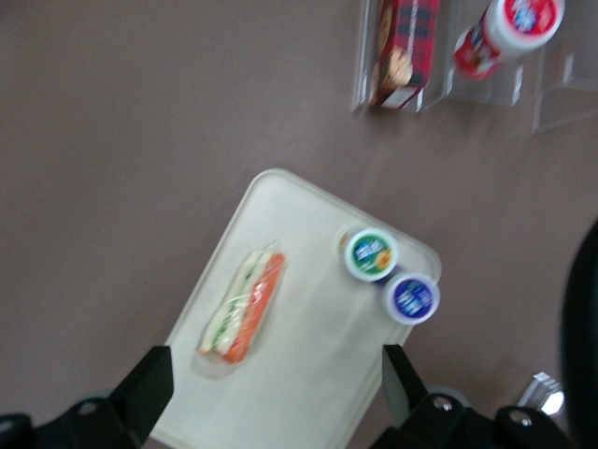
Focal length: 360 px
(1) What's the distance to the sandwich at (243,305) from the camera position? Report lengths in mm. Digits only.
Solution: 399
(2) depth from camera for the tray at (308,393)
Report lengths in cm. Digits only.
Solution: 47.0
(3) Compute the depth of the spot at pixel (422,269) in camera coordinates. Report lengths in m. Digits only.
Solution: 0.464
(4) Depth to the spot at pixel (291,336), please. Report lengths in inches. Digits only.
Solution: 18.3
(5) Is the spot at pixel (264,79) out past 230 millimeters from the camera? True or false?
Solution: True
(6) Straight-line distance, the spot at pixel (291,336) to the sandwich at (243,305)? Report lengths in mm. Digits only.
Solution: 100
